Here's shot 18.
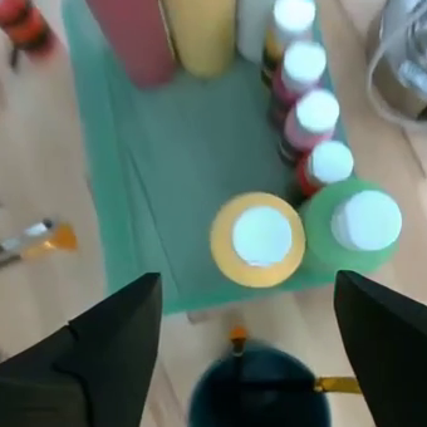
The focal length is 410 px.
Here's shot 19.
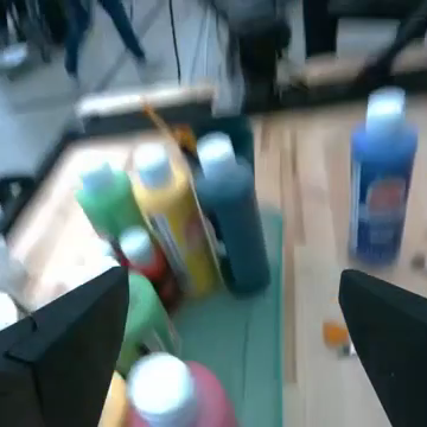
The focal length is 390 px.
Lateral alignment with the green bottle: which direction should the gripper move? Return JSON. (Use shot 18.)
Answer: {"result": "right"}
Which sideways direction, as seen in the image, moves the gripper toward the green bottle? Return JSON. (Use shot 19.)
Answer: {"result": "left"}
